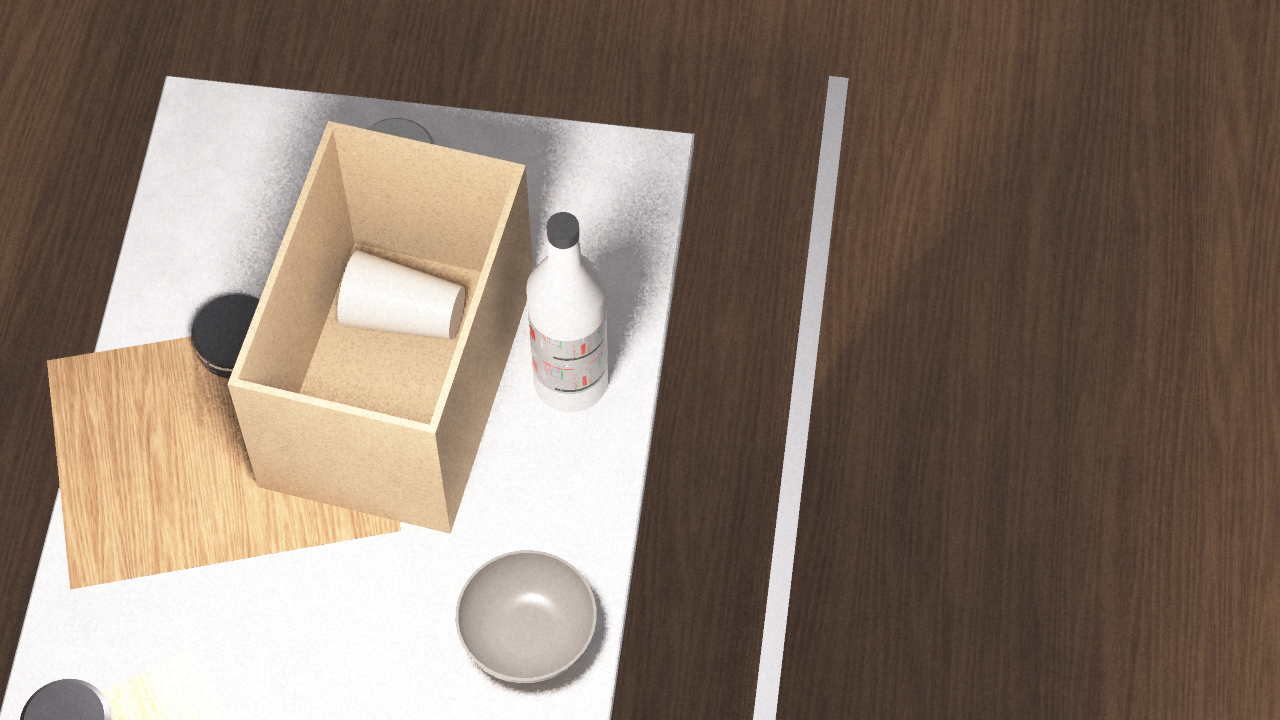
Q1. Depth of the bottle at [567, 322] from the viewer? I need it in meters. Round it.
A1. From the viewpoint of this photo, the bottle at [567, 322] is 2.5 m away.

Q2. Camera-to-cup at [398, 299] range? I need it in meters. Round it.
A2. The depth of the cup at [398, 299] is 2.7 m.

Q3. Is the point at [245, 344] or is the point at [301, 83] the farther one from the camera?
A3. Of the point at [245, 344] and the point at [301, 83], the one with the larger depth is the point at [301, 83].

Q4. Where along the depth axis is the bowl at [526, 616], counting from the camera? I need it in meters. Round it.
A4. The photo places the bowl at [526, 616] at a depth of 2.6 m.

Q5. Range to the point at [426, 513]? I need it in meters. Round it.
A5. The point at [426, 513] appears at a camera distance of 2.6 m.

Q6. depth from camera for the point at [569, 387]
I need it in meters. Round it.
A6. The point at [569, 387] has a depth from the camera of 2.6 m.

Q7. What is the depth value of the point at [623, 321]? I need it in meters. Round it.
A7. Relative to the camera, the point at [623, 321] sits at a depth of 2.7 m.

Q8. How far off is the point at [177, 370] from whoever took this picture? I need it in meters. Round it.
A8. Relative to the camera, the point at [177, 370] sits at a depth of 2.7 m.

